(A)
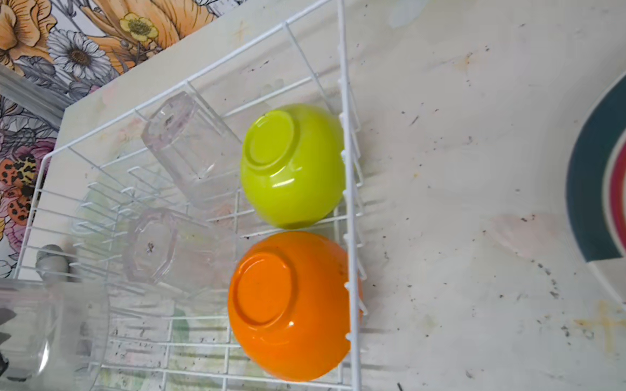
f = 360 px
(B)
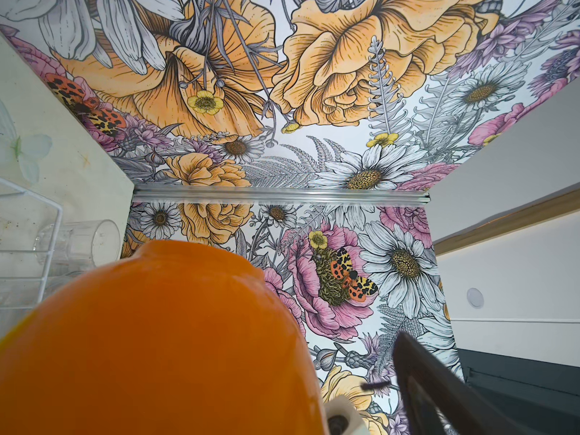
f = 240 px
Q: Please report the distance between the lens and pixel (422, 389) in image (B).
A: Its depth is about 7.2 cm.
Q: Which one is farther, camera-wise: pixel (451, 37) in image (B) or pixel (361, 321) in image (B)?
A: That would be pixel (361, 321) in image (B).
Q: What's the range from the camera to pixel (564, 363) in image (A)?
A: Roughly 24.6 cm.
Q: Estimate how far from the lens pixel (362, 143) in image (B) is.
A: Around 60.7 cm.
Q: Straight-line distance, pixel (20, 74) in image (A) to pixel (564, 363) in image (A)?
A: About 97.9 cm apart.
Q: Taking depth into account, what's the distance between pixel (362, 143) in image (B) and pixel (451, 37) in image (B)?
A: I get 25.1 cm.
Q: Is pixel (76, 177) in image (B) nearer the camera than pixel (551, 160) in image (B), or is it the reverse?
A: Pretty sure it's pixel (76, 177) in image (B).
